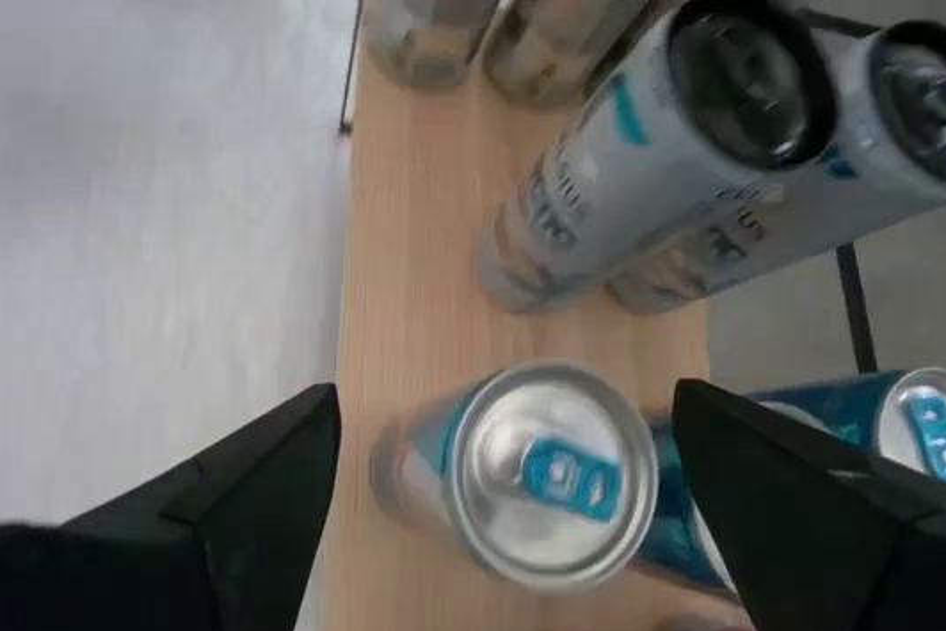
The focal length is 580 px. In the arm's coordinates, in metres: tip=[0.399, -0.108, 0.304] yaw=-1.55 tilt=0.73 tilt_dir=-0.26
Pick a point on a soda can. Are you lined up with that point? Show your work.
Soda can: at (518, 468)
Spot straight below the gripper: (466, 433)
Offset right in the image: about 0.013 m
Offset up in the image: about -0.007 m
Image right, in the arm's axes = (cos(yaw), sin(yaw)) = (cos(-1.55), sin(-1.55)) = (0.021, -1.000)
Image up, in the arm's axes = (-sin(yaw), cos(yaw)) = (1.000, 0.021)
Move = offset right * image right + offset up * image up = 0.013 * (0.021, -1.000) + (-0.007) * (1.000, 0.021) = (-0.007, -0.013) m
Target = tip + move = (0.399, -0.108) + (-0.007, -0.013) = (0.392, -0.121) m
Length of the move = sqrt((-0.007)^2 + (-0.013)^2) = 0.015 m
Lined up (within 0.02 m)? 0.015 < 0.02, so yes
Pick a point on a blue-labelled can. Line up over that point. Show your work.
Blue-labelled can: at (918, 415)
Spot straight below the gripper: (466, 433)
Offset right in the image: about 0.138 m
Offset up in the image: about 0.011 m
Image right, in the arm's axes = (cos(yaw), sin(yaw)) = (cos(-1.55), sin(-1.55)) = (0.021, -1.000)
Image up, in the arm's axes = (-sin(yaw), cos(yaw)) = (1.000, 0.021)
Move = offset right * image right + offset up * image up = 0.138 * (0.021, -1.000) + 0.011 * (1.000, 0.021) = (0.014, -0.138) m
Target = tip + move = (0.399, -0.108) + (0.014, -0.138) = (0.413, -0.246) m
Length of the move = sqrt(0.014^2 + (-0.138)^2) = 0.139 m
Lined up to begin with (within 0.02 m)? 0.139 >= 0.02, so no
